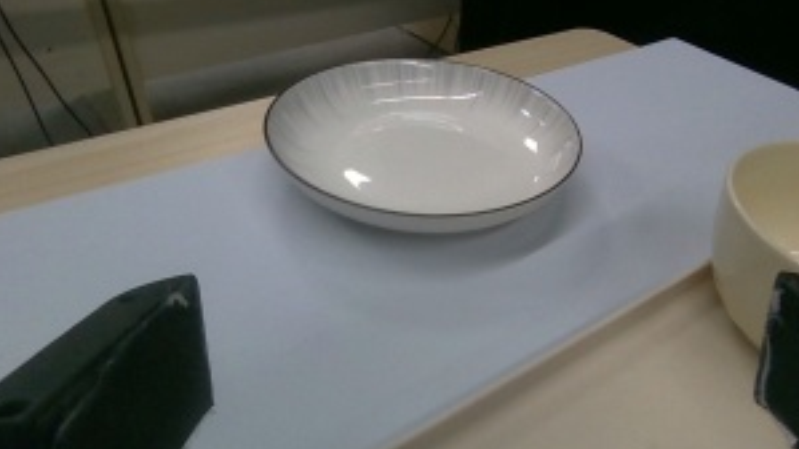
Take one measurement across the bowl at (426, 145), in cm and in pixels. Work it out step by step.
True size ≈ 17.3 cm
Opposite edges: (268, 145), (581, 145)
Apparent size = 581 - 268 = 313 px
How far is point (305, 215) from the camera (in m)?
0.314
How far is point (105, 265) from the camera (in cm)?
27.6
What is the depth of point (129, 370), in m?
0.069
